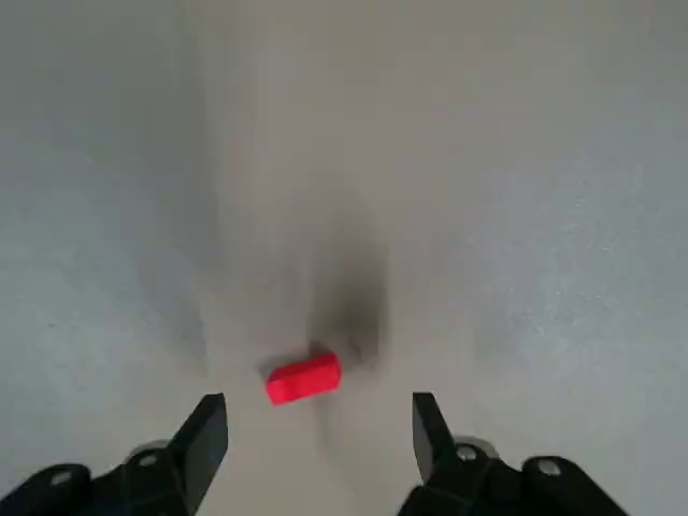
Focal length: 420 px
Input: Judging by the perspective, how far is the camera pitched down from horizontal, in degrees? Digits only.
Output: 78
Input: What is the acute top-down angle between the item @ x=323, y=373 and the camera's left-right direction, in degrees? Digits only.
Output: 17
